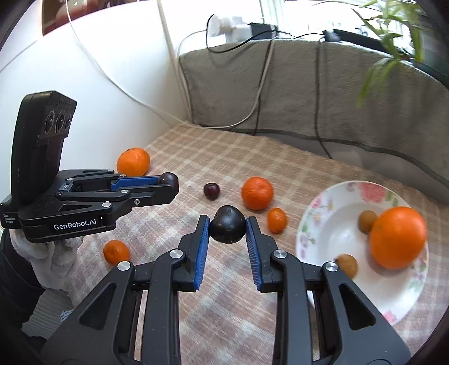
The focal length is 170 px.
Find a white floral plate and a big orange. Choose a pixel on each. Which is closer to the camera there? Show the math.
White floral plate: pixel (328, 230), depth ≈ 16.0 cm
Big orange: pixel (258, 189), depth ≈ 20.4 cm
Comparison: 16.0 < 20.4
Answer: white floral plate
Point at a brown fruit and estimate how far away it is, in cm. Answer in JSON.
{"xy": [368, 217], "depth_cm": 14.3}
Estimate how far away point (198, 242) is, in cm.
8.8
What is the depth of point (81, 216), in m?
0.078
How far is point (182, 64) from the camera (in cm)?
36.1
